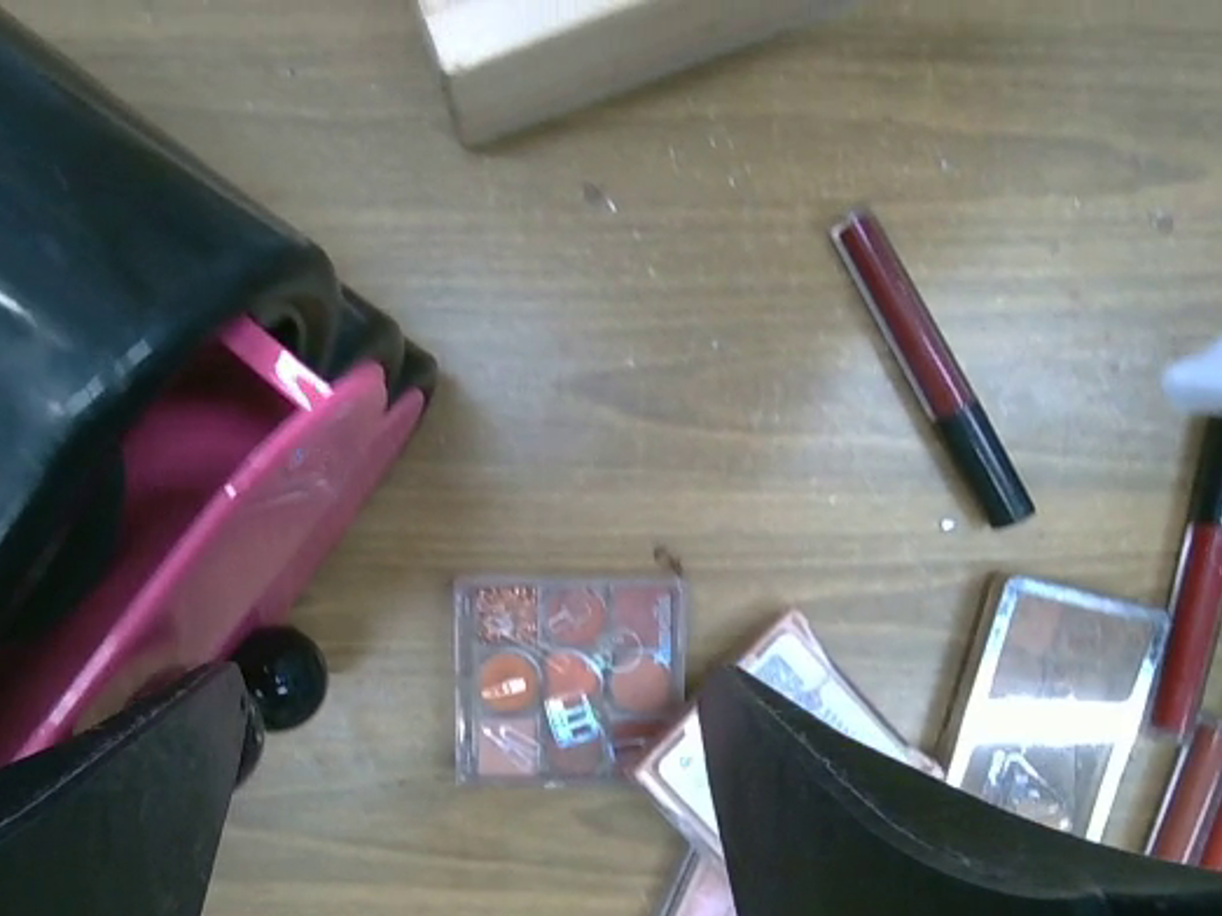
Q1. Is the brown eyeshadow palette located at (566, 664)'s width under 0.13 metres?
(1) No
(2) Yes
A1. 2

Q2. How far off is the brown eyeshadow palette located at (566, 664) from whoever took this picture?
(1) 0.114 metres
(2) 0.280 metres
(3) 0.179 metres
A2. 2

